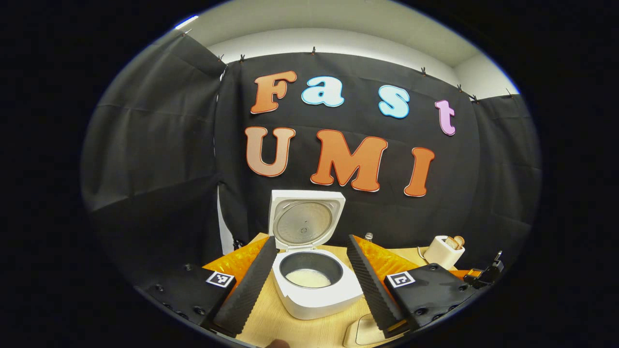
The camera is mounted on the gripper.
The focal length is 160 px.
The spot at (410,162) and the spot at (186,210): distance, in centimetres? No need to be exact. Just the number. 120
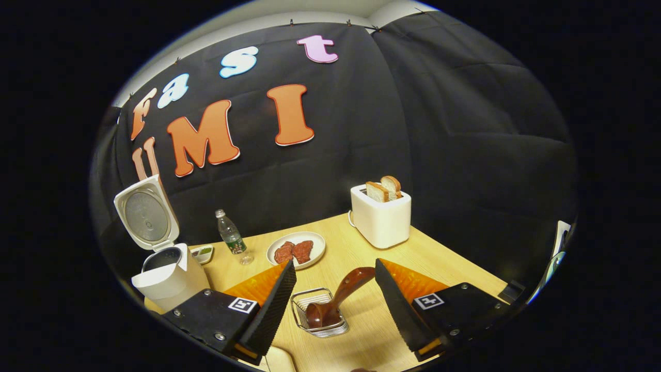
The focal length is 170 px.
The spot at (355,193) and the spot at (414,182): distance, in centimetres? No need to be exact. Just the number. 43
